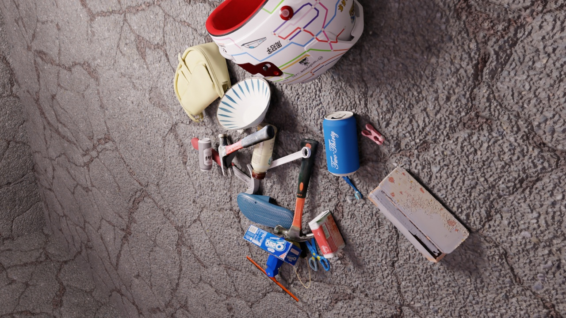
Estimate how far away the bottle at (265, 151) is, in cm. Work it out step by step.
Endpoints: (268, 124), (258, 179)
Actual size ≈ 16.2 cm
Apparent size = √((268 − 258)² + (179 − 124)²) = 56 px
Focal length ≈ 410 px
Depth = focal length × actual size / apparent size = 410 × 16.2 / 56 = 118.6 cm
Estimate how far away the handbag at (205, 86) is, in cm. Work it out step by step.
Endpoints: (200, 44), (200, 121)
Actual size ≈ 23.6 cm
Apparent size = 121 − 44 = 77 px
Depth = focal length × actual size / apparent size = 410 × 23.6 / 77 = 125.7 cm
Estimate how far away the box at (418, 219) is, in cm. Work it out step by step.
Endpoints: (382, 179), (453, 250)
Actual size ≈ 23.5 cm
Apparent size = √((453 − 382)² + (250 − 179)²) = 100 px
Depth = focal length × actual size / apparent size = 410 × 23.5 / 100 = 96.3 cm
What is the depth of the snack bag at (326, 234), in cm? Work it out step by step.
Endpoints: (318, 215), (336, 254)
Actual size ≈ 12.1 cm
Apparent size = √((336 − 318)² + (254 − 215)²) = 43 px
Depth = focal length × actual size / apparent size = 410 × 12.1 / 43 = 115.4 cm
